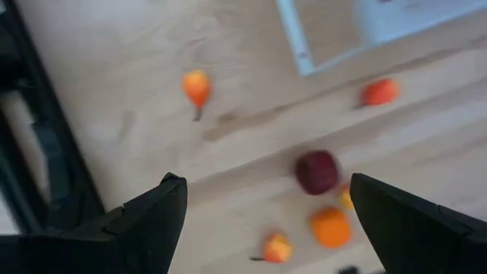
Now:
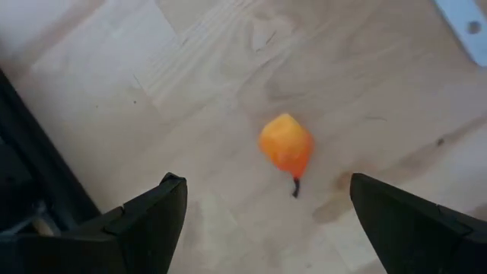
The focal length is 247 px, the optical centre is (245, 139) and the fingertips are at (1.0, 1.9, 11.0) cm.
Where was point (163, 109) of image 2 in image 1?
[130, 48]
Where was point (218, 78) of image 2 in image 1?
[167, 40]
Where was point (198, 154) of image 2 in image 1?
[143, 82]
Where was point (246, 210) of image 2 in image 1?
[163, 123]
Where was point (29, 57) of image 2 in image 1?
out of view
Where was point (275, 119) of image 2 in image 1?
[193, 71]
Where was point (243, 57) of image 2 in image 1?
[185, 32]
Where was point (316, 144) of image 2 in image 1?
[213, 93]
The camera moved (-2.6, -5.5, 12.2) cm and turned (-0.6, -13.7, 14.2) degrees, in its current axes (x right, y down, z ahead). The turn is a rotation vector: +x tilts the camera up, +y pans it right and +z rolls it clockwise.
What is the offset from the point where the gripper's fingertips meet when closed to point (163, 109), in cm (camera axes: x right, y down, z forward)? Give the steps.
Same point in image 1: (130, 48)
Lens distortion: small
With the camera's turn undone = (130, 48) rotated by (0.6, 13.7, -14.2) degrees = (178, 74)
Disparity in y = 74 - 109 = -35 px
Pixels from centre = 74 - 139 = -65 px
Depth = (focal length × move down - pixels from centre × move ahead) / disparity = (247 × (-5.5) - (-65) × 12.2) / (-35) = (-1358.5 - (-793)) / (-35) = -565.5 / (-35) = 16.2 cm
Right of the camera = (x - centre x) × depth / focal length = (163 - 245) × 16.2 / 247 = -5.4 cm
Down from the camera = (y - centre y) × depth / focal length = (109 - 139) × 16.2 / 247 = -2.0 cm
From the fingertips = (right, down, depth) - fingertips = (-5.4, -2.0, 16.2) - (1.0, 1.9, 11.0) = (-6.4, -3.9, 5.2) cm
Between the fingers? no
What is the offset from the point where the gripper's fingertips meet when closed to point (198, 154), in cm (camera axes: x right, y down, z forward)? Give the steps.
Same point in image 1: (143, 82)
Lens distortion: small
With the camera's turn undone = (143, 82) rotated by (0.6, 13.7, -14.2) degrees = (196, 101)
Disparity in y = 101 - 154 = -53 px
Pixels from centre = 101 - 139 = -38 px
Depth = (focal length × move down - pixels from centre × move ahead) / disparity = (247 × (-5.5) - (-38) × 12.2) / (-53) = (-1358.5 - (-463.6)) / (-53) = -894.9 / (-53) = 16.9 cm
Right of the camera = (x - centre x) × depth / focal length = (198 - 245) × 16.9 / 247 = -3.2 cm
Down from the camera = (y - centre y) × depth / focal length = (154 - 139) × 16.9 / 247 = 1.0 cm
From the fingertips = (right, down, depth) - fingertips = (-3.2, 1.0, 16.9) - (1.0, 1.9, 11.0) = (-4.2, -0.9, 5.9) cm
Between the fingers? no
